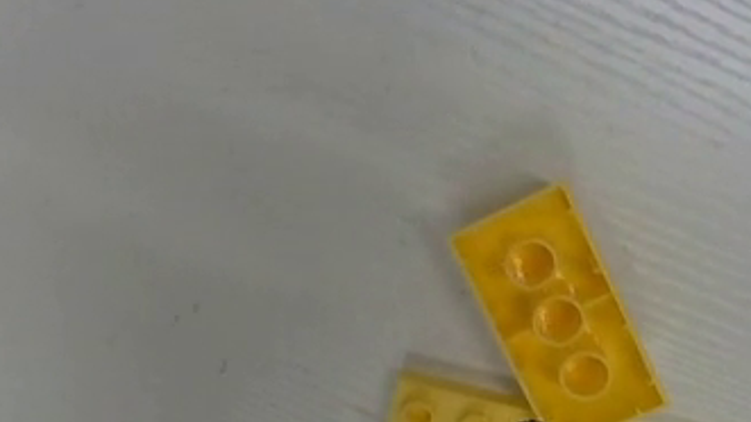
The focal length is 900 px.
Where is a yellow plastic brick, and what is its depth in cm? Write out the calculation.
Pixel: (529, 259)
Edge pixels: (503, 346), (614, 292)
Apparent size = sqrt((614 - 503)^2 + (346 - 292)^2) = 123 px
Actual size ≈ 3.0 cm
Distance = focal length * actual size / apparent size = 900 * 3.0 / 123 = 22.0 cm
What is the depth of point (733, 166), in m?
0.225
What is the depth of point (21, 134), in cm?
24.6
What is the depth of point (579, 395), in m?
0.227
